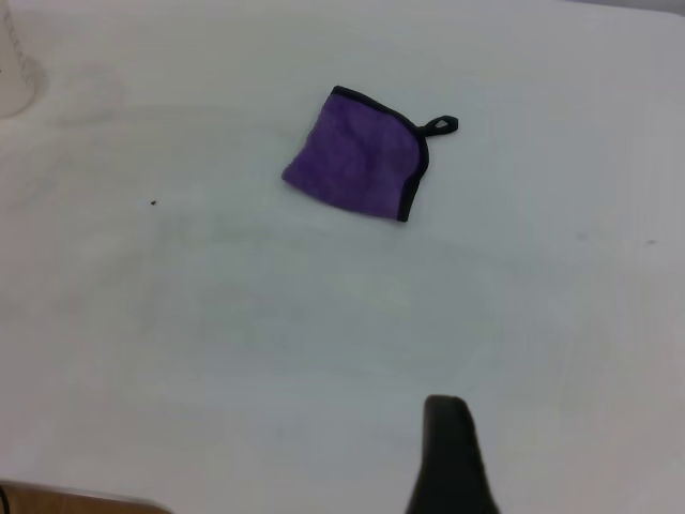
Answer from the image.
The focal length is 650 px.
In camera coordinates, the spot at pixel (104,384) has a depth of 48.8 centimetres.
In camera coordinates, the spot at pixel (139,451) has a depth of 46.3 centimetres.
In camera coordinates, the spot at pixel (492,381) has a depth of 49.4 centimetres.
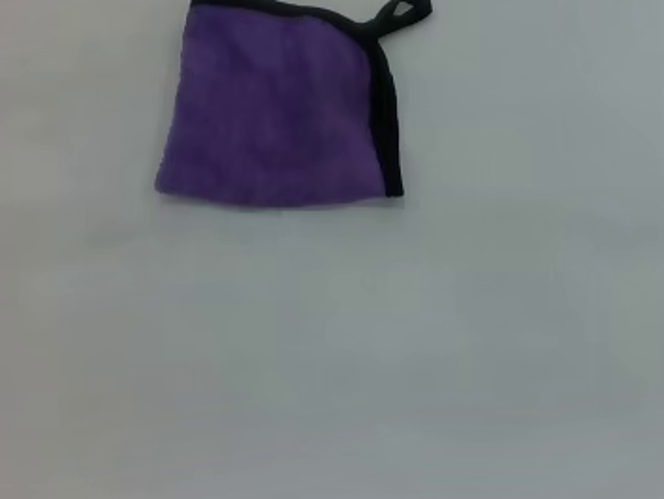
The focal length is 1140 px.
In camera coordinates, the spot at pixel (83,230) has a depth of 55.7 centimetres.
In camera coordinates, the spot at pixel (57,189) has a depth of 57.0 centimetres.
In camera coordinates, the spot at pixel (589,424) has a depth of 49.4 centimetres.
